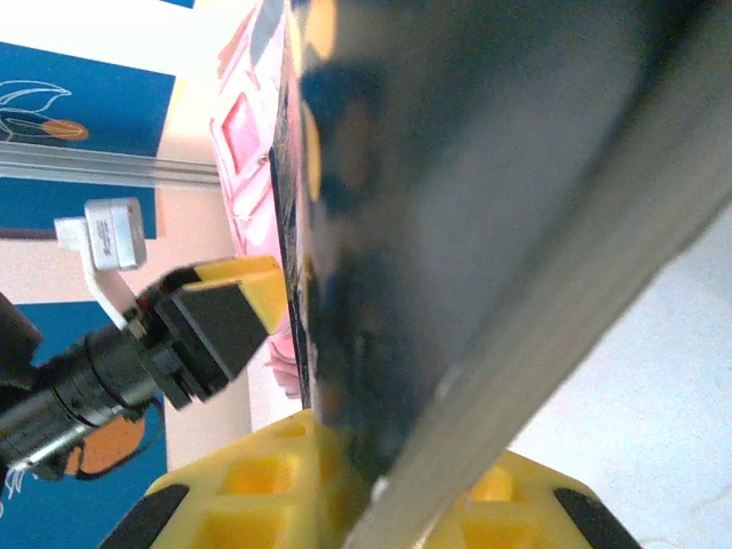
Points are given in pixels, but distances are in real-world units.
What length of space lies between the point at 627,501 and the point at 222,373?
0.22 metres

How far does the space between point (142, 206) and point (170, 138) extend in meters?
0.14

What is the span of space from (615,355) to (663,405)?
1.15 inches

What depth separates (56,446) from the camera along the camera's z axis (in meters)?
0.27

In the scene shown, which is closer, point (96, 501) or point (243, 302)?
point (243, 302)

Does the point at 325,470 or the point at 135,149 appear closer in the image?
the point at 325,470

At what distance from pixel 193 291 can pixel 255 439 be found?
18.5cm

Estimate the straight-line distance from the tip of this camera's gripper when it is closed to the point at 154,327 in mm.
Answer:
210

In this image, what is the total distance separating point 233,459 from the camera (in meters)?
0.07

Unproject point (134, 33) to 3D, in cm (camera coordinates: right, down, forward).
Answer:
(-26.2, -27.5, 50.9)

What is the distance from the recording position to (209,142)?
768mm

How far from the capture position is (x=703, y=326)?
18.6 cm

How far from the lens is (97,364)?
27.2cm

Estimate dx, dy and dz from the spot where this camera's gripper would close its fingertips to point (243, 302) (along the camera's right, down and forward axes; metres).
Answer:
(-0.070, -0.018, 0.162)

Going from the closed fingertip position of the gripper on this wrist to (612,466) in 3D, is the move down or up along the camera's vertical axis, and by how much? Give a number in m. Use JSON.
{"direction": "down", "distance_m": 0.061}

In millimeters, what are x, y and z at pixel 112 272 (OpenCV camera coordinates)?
(-153, -1, 272)

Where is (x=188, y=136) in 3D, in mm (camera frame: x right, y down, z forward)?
(-292, -229, 743)

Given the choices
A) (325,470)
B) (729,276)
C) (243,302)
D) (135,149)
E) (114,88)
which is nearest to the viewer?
(325,470)

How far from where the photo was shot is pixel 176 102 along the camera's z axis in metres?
0.65

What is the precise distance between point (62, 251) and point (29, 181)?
125 mm

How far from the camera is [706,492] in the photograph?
0.19m

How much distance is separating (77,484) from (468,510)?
81.5cm

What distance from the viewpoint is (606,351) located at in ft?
0.73

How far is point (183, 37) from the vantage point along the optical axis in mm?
523

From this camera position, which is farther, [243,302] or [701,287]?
[243,302]

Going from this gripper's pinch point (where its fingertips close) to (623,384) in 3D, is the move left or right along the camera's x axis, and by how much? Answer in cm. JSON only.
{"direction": "right", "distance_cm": 12.4}

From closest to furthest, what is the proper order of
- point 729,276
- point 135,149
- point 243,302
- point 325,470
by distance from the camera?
1. point 325,470
2. point 729,276
3. point 243,302
4. point 135,149
